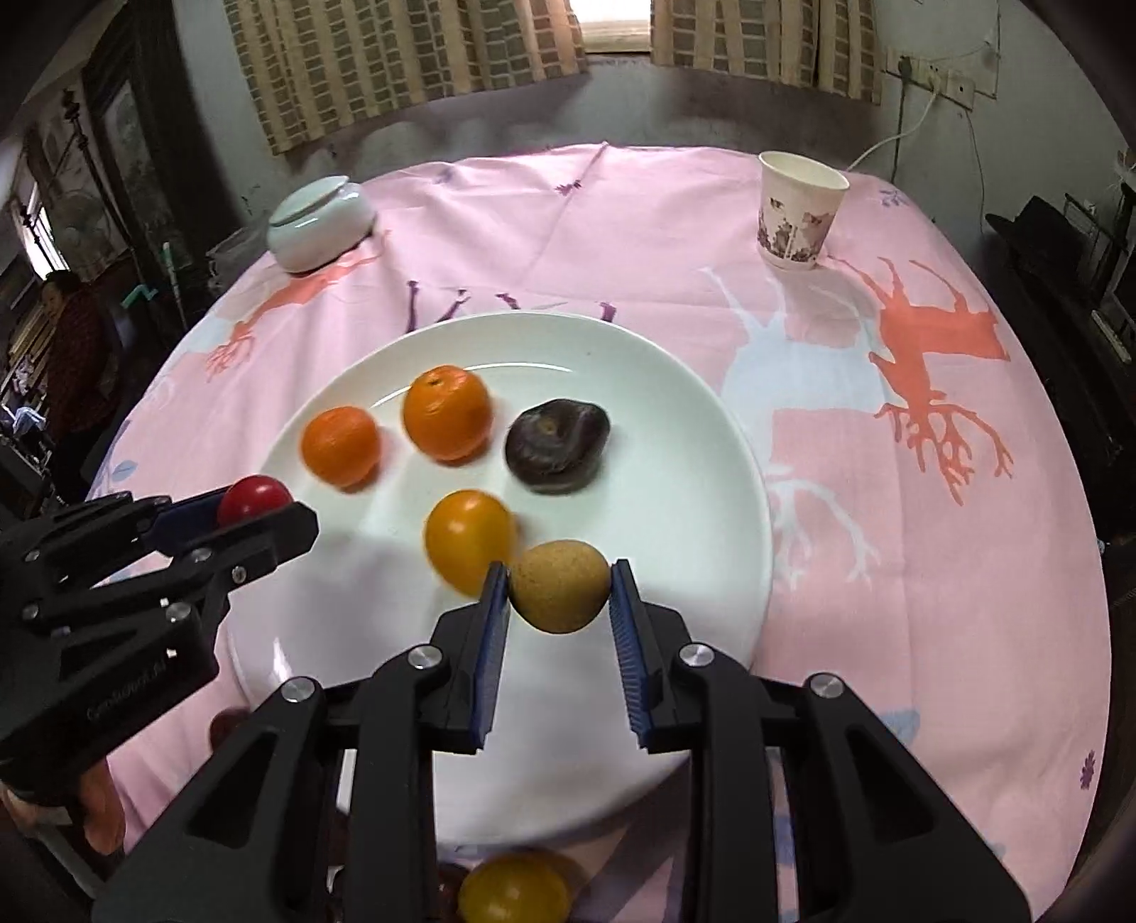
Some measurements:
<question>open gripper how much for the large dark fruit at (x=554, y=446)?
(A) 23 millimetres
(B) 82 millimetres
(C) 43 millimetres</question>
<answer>(C)</answer>
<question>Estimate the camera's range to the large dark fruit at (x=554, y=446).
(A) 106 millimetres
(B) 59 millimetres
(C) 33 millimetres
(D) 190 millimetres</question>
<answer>(D)</answer>
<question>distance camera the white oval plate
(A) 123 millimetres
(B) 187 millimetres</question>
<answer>(B)</answer>
